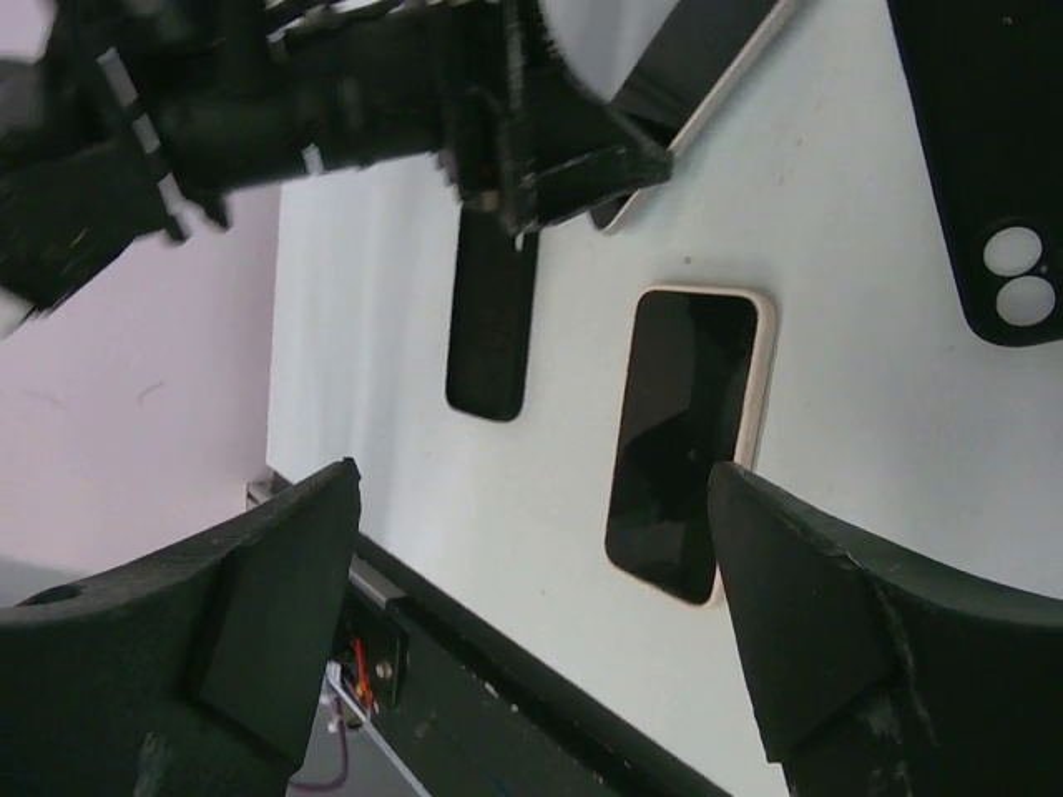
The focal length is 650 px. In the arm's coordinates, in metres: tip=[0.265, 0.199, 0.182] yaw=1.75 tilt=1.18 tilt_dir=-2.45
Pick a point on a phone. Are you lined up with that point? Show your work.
Phone: at (703, 341)
Where the gripper would land, going straight down: (863, 457)
Offset right in the image ≈ -0.066 m
Offset up in the image ≈ 0.054 m
Image right, in the arm's axes = (cos(yaw), sin(yaw)) = (cos(1.75), sin(1.75)) = (-0.178, 0.984)
Image up, in the arm's axes = (-sin(yaw), cos(yaw)) = (-0.984, -0.178)
Move = offset right · image right + offset up · image up = -0.066 · (-0.178, 0.984) + 0.054 · (-0.984, -0.178) = (-0.041, -0.075) m
Target = tip + move = (0.265, 0.199) + (-0.041, -0.075) = (0.224, 0.124) m
Distance to move = √((-0.041)² + (-0.075)²) = 0.085 m
Lined up (within 0.02 m)? 0.085 ≥ 0.02, so no
